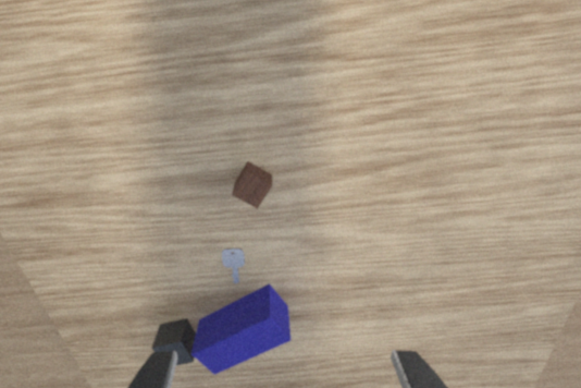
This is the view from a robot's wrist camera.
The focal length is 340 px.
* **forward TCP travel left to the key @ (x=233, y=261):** 25 centimetres
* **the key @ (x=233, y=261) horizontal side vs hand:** Left
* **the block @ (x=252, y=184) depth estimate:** 34 centimetres
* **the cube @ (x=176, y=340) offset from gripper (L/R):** 12 centimetres to the left
